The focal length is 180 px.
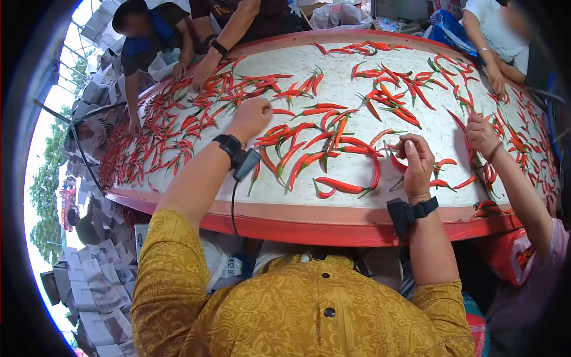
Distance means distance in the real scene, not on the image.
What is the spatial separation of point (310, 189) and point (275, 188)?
7.8cm

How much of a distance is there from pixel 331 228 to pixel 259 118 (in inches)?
10.61

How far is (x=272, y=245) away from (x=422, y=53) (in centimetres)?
81.9

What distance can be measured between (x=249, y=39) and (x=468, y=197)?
0.88m

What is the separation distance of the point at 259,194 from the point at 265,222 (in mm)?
67

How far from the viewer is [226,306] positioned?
0.552 ft

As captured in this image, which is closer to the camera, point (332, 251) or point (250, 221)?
point (250, 221)

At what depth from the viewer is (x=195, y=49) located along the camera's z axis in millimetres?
659

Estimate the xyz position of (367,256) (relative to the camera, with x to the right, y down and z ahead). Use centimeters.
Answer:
(18.3, 19.5, 42.4)

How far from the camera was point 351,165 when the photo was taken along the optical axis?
1.249 feet

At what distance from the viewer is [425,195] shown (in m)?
0.27

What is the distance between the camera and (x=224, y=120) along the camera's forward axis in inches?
18.92

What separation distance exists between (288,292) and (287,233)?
15.9 cm

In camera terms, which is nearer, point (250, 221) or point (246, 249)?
point (250, 221)

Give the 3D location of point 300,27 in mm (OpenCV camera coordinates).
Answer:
(15, -702, 620)

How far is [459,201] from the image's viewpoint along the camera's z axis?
0.998 ft

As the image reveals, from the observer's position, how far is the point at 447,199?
315 mm

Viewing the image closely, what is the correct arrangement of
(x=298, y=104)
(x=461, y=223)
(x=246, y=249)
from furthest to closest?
(x=246, y=249) → (x=298, y=104) → (x=461, y=223)

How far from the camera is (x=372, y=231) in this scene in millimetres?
324

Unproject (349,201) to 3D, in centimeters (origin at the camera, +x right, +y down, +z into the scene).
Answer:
(10.8, 4.1, 36.8)

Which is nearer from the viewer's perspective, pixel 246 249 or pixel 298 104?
pixel 298 104

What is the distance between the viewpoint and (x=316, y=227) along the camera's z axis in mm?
353

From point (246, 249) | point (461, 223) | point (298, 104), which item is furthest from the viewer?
point (246, 249)
